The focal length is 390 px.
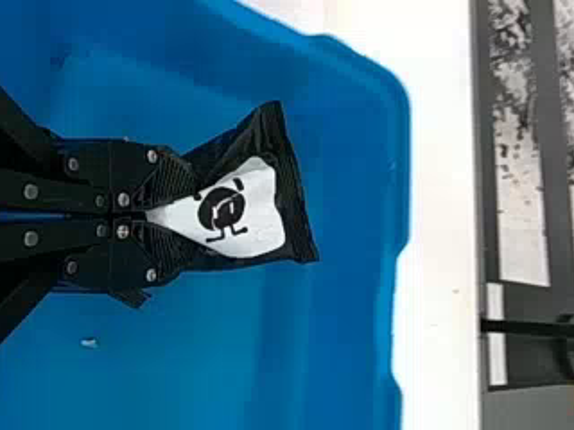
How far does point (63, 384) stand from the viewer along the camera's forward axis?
21.1 centimetres

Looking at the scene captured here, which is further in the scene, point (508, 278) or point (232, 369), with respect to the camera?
point (508, 278)

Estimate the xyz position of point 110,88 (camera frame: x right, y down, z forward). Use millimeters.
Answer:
(-106, -77, 244)

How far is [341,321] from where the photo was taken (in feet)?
0.83

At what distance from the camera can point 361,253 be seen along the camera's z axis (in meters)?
0.25

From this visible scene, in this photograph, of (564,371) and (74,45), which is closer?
(74,45)

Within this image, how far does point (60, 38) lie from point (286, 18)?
17.1 cm

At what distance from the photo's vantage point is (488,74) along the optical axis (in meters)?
1.87

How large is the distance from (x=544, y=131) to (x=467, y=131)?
82.27 inches

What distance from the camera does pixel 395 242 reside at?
0.24 m

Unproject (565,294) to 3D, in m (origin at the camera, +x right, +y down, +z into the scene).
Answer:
(1.439, 0.413, 1.880)

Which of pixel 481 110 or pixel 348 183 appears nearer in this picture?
pixel 348 183

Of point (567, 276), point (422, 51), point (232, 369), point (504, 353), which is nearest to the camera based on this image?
point (232, 369)

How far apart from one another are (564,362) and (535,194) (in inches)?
32.96

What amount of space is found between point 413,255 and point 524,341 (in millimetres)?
1717

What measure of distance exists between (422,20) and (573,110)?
2543mm

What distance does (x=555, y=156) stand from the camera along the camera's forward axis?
207.2 cm

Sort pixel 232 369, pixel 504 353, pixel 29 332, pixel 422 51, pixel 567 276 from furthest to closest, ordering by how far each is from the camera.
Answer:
pixel 567 276
pixel 504 353
pixel 422 51
pixel 232 369
pixel 29 332

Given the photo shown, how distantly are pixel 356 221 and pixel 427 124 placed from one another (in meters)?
0.18

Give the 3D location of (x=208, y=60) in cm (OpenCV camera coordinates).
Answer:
(-4.8, -9.8, 24.8)

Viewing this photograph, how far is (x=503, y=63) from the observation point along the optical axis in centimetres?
195.5

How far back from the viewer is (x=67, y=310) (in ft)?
0.71

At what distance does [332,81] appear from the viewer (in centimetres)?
25.9
